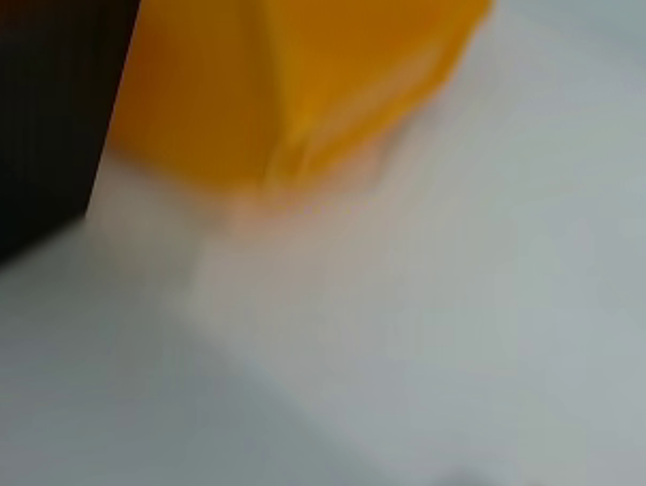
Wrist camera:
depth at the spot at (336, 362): 16 inches
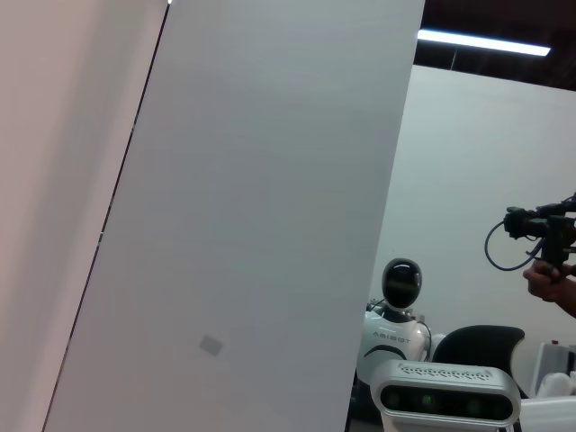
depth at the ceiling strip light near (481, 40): 160 inches
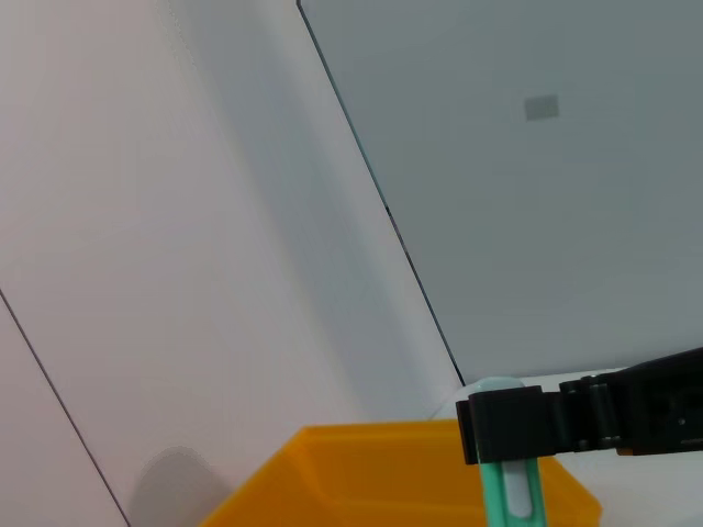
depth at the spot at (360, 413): 26 inches
